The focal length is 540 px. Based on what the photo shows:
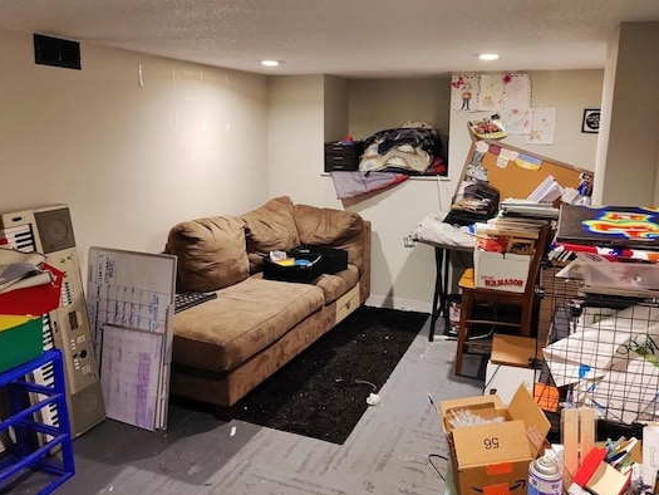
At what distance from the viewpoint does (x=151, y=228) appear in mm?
3585

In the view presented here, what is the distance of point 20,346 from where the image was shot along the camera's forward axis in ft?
6.97

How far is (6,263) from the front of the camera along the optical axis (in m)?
2.32

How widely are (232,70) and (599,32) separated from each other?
108 inches

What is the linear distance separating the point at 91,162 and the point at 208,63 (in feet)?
4.12

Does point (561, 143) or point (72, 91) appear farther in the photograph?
point (561, 143)

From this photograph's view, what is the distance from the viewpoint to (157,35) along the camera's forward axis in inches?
106

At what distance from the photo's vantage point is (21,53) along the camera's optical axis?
260 cm

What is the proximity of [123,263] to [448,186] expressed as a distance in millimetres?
2719

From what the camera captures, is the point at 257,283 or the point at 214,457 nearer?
the point at 214,457

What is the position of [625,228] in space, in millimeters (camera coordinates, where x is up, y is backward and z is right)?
(60, -1650, 911)

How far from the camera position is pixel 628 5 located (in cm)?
198

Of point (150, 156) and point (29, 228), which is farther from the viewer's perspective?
point (150, 156)

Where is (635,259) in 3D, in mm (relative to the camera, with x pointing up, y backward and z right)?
(-34, -1553, 885)

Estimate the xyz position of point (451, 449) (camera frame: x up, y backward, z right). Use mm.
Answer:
(-641, -1737, 388)

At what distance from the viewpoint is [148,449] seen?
2.70 meters

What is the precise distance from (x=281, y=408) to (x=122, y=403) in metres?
0.85

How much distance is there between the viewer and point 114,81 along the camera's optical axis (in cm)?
316

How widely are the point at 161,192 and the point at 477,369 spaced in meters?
2.42

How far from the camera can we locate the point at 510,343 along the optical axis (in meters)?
3.20

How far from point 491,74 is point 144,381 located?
3.38 metres

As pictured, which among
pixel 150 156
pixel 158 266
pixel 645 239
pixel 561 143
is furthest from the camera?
pixel 561 143

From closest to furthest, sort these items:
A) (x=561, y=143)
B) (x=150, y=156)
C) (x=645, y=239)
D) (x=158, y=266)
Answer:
1. (x=645, y=239)
2. (x=158, y=266)
3. (x=150, y=156)
4. (x=561, y=143)
